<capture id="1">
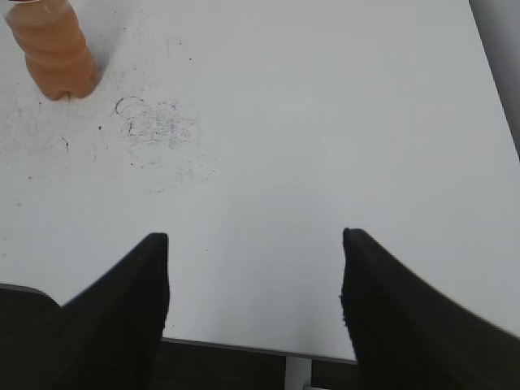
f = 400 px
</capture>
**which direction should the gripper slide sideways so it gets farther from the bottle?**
Right.

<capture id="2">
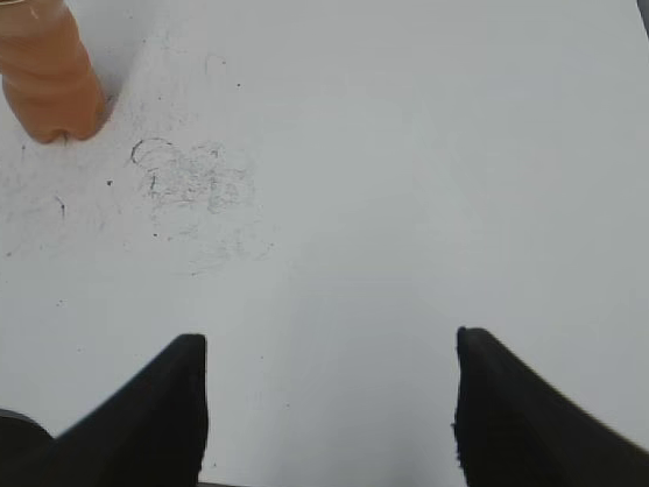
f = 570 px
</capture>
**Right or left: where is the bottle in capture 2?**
Left.

